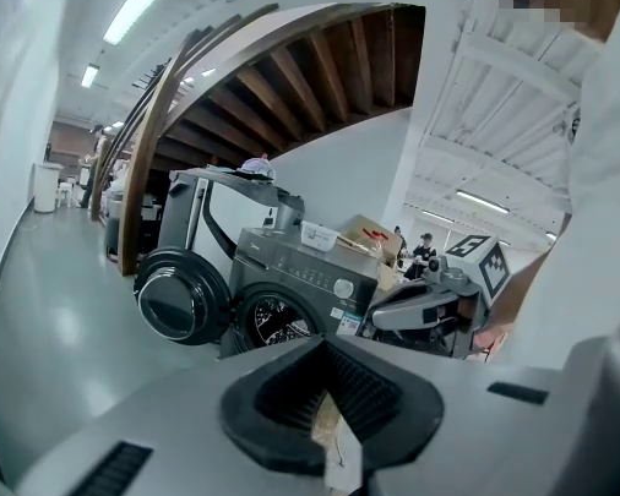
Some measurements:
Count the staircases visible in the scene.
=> One staircase
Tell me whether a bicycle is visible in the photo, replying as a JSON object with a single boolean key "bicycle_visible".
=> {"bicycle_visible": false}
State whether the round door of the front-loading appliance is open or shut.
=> Open
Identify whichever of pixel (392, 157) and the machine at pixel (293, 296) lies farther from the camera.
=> pixel (392, 157)
